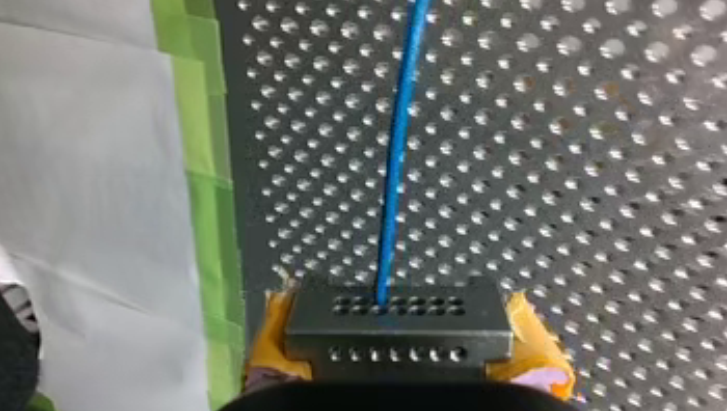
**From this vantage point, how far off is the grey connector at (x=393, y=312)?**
125 mm

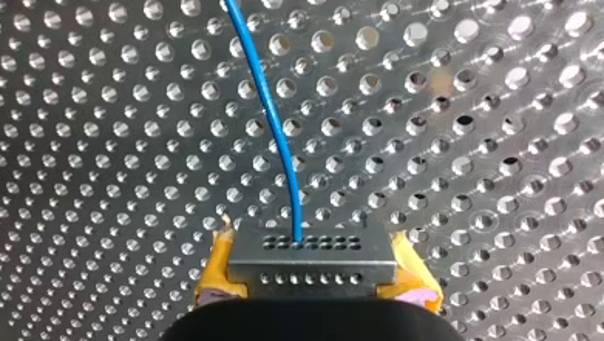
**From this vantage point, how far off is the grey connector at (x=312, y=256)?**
123 mm

